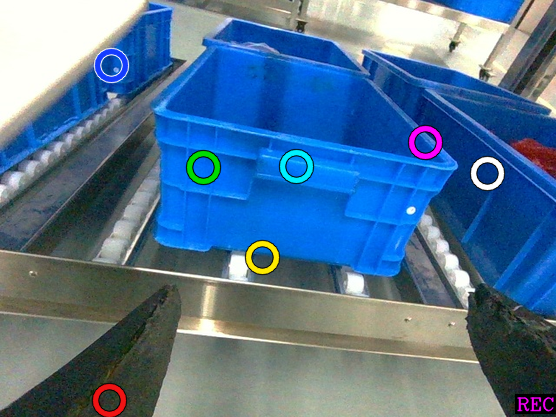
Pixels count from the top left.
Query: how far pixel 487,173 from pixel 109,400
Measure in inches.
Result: 23.7 inches
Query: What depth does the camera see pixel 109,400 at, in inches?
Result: 2.7 inches
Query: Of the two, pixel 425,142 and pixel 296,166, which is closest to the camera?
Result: pixel 296,166
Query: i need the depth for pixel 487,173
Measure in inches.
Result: 21.4 inches
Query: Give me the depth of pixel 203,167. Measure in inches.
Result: 13.6 inches
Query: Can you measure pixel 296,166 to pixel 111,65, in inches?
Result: 23.5 inches
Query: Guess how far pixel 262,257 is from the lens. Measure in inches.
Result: 18.0 inches
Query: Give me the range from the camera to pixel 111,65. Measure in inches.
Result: 28.3 inches
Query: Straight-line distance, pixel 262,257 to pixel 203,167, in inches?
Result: 6.3 inches
